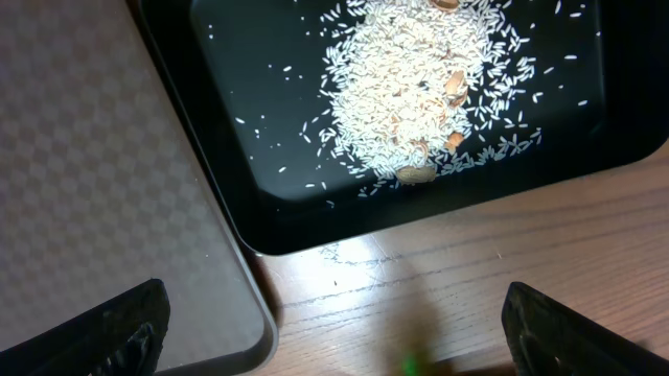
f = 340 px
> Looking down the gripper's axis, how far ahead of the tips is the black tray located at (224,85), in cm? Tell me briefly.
Something like 17.3cm.
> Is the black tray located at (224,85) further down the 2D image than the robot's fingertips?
No.
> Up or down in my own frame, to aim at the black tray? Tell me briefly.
Shift up.
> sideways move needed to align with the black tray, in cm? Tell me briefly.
That's 7.6cm left.
